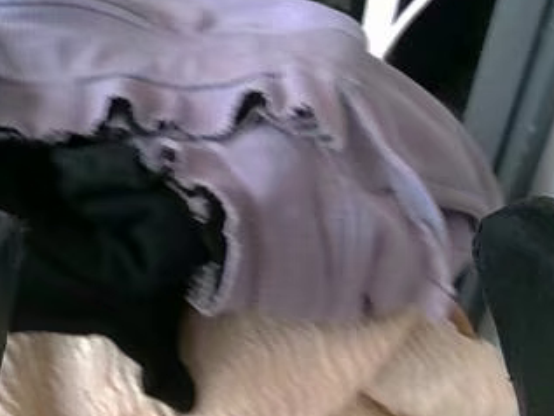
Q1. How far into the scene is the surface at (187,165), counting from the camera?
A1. Looks like 21.5 cm.

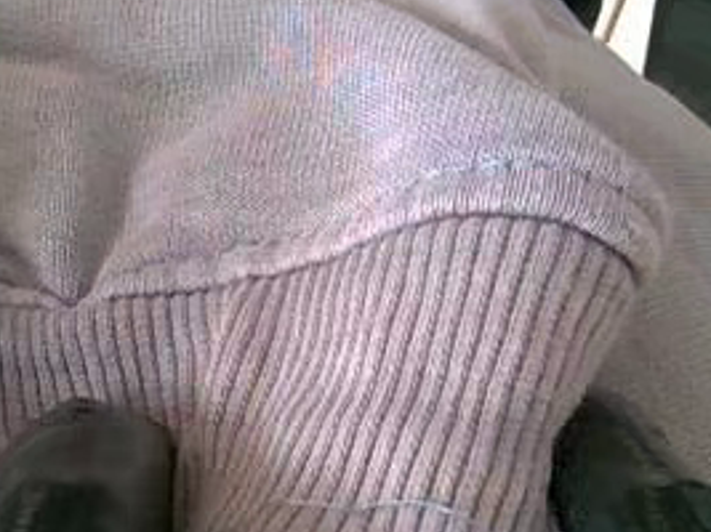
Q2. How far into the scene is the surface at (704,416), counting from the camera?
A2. Looks like 11.7 cm.

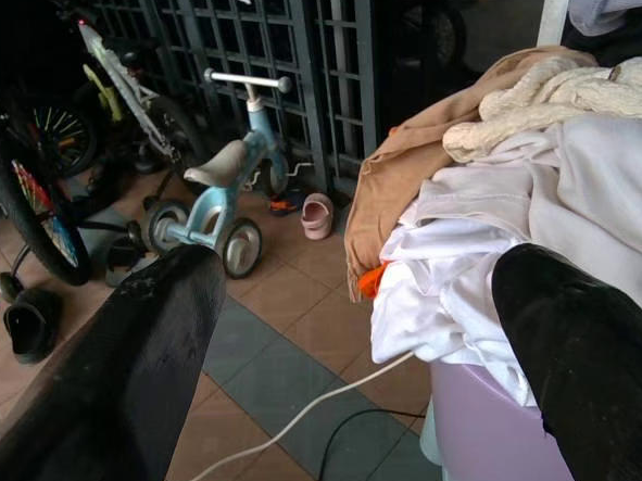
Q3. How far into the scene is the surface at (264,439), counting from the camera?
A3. Looks like 92.8 cm.

